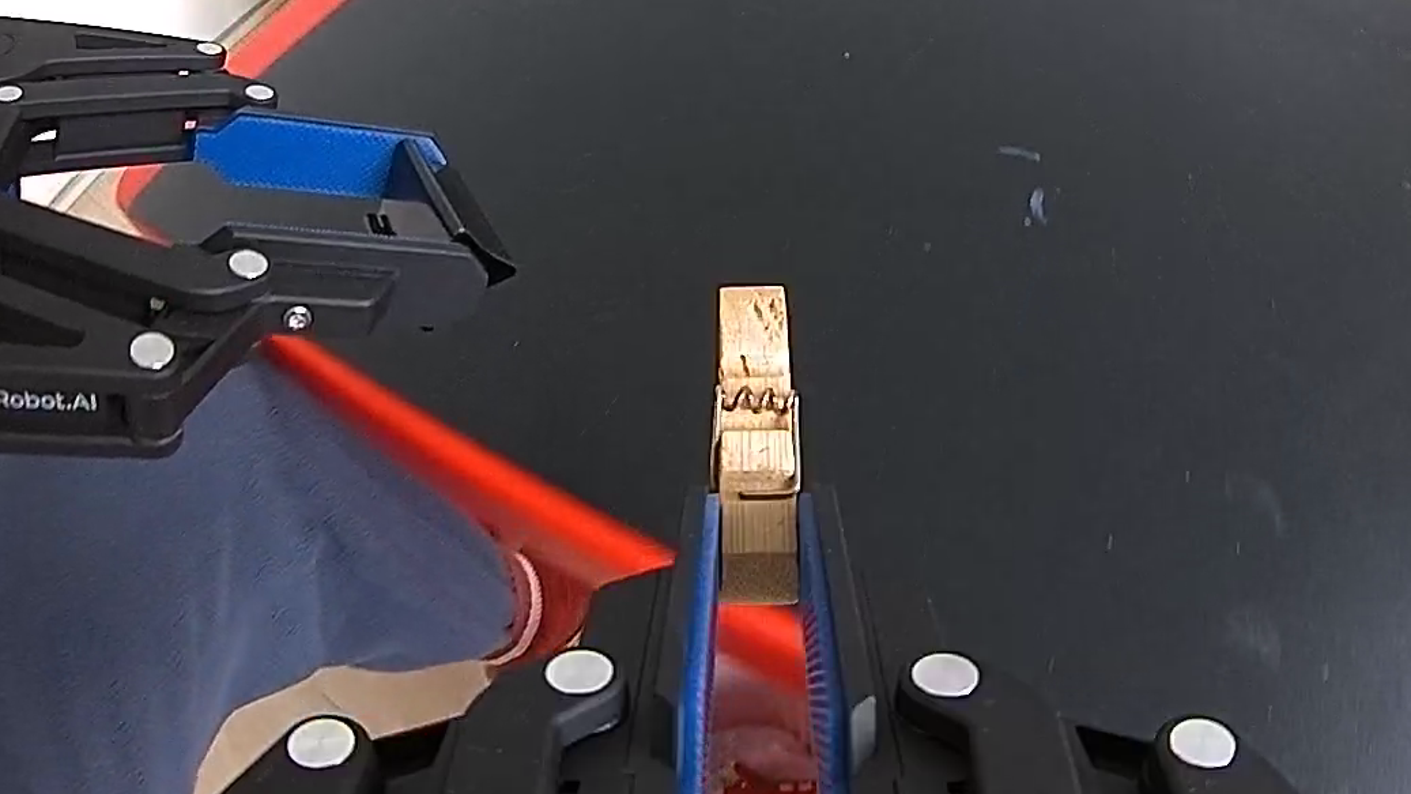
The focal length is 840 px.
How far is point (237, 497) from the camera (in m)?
0.25
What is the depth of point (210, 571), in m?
0.23
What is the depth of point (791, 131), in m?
0.31
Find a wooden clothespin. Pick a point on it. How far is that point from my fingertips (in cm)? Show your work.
Where the fingertips would meet: pixel (758, 540), depth: about 12.9 cm
Wooden clothespin: pixel (754, 399), depth: about 13.5 cm
Ahead = object depth - fingertip depth = 13.5 - 12.9 = 0.6 cm
Right of the fingertips: about -0.1 cm
Down from the fingertips: about -2.2 cm
Distance = sqrt(ahead^2 + right^2 + down^2) = sqrt(0.6^2 + (-0.1)^2 + (-2.2)^2) = 2.3 cm
